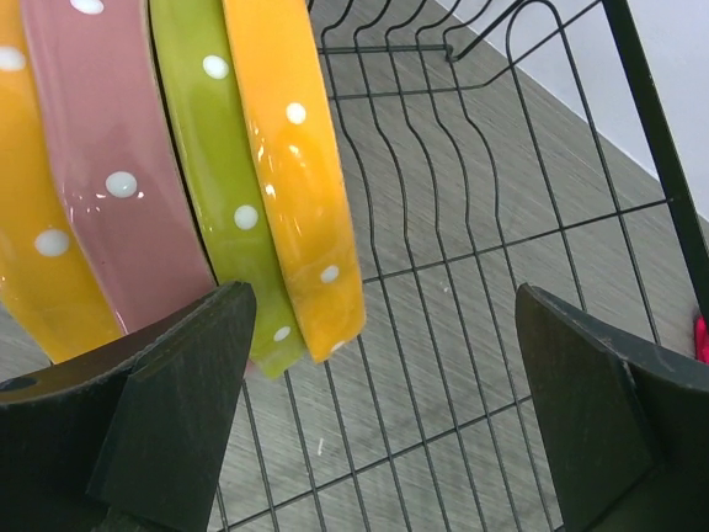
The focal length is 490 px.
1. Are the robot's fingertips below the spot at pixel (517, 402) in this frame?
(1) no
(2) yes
1
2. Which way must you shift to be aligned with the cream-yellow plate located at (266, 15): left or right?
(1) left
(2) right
1
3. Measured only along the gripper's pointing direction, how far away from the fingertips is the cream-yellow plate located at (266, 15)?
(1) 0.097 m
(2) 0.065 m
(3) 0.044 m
2
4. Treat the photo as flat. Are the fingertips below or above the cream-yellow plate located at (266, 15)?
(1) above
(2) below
2
